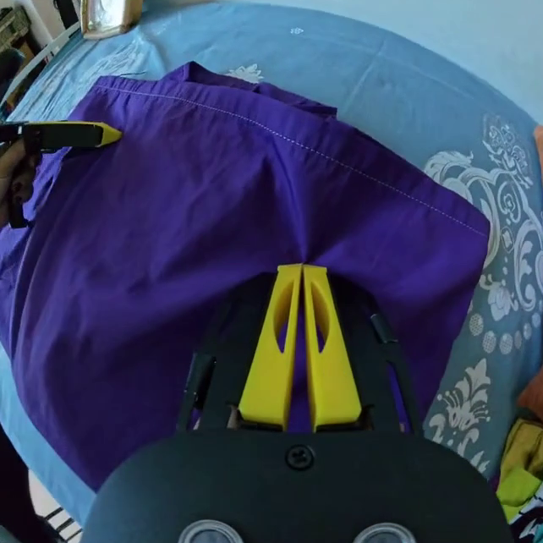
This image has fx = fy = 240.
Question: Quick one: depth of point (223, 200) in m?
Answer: around 0.222 m

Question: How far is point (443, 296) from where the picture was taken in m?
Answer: around 0.187 m

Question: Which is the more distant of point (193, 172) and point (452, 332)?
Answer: point (193, 172)

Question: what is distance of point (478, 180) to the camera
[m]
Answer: around 0.239 m

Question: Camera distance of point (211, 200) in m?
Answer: around 0.226 m

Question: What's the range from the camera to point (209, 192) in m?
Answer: around 0.229 m

